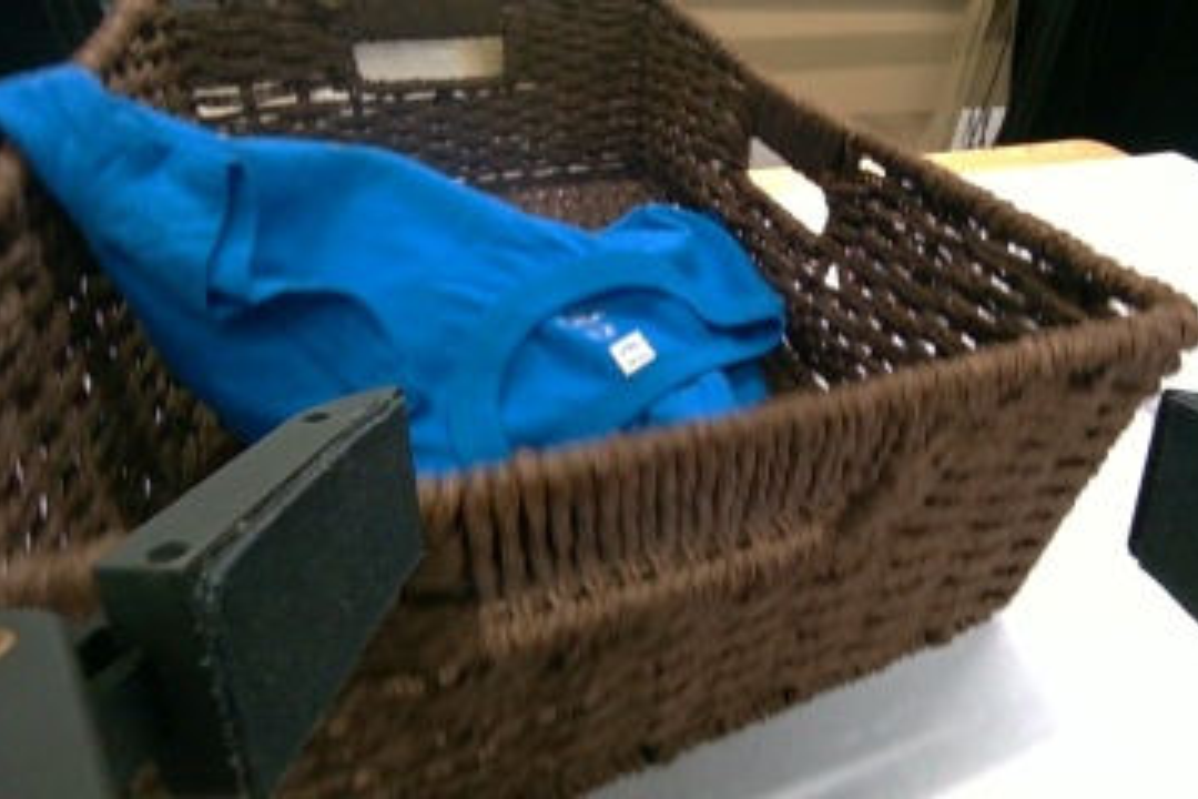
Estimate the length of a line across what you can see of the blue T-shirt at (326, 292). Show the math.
Real size ≈ 22.3 cm
Edge pixels: (89, 237), (763, 394)
Size in the image = √((763 - 89)² + (394 - 237)²) = 692 px
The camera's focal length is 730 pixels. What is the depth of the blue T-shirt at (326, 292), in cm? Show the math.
Depth = focal length · real size / size in the image = 730 · 22.3 / 692 = 23.5 cm
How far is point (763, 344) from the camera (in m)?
0.306
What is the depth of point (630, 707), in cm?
17.3
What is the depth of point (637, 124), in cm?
47.2
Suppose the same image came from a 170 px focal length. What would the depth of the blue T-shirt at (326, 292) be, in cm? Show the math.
Depth = focal length · real size / size in the image = 170 · 22.3 / 692 = 5.5 cm
